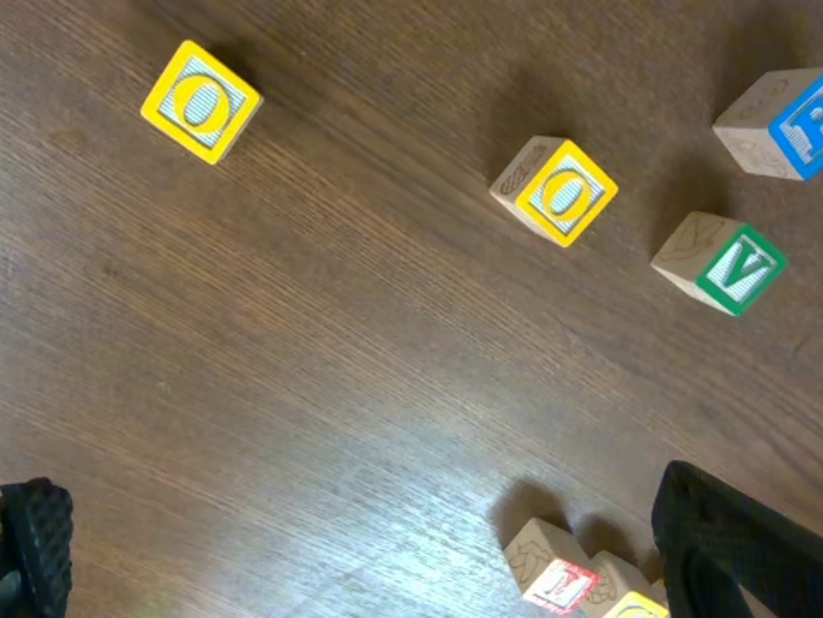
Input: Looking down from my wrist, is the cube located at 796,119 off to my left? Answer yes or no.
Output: No
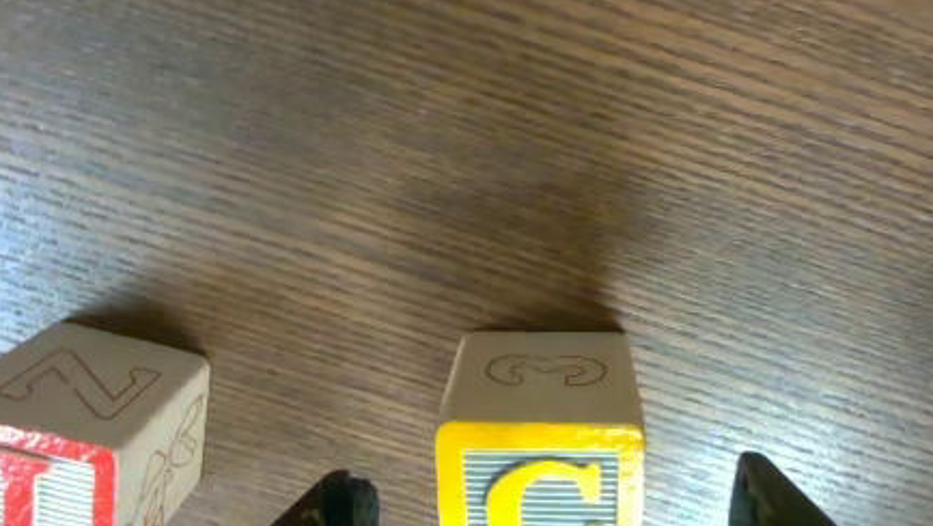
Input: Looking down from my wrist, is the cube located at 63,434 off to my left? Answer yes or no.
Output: Yes
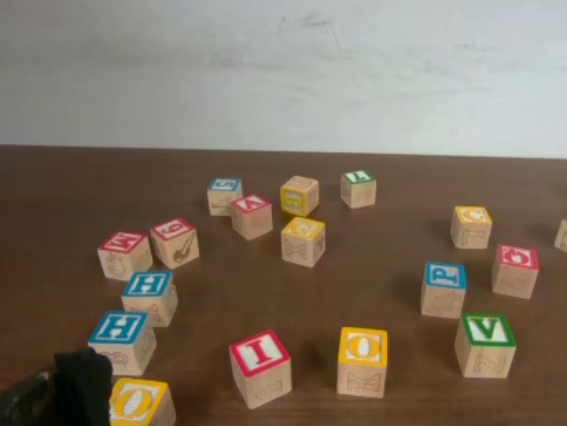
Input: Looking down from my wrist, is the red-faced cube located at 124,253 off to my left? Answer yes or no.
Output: Yes
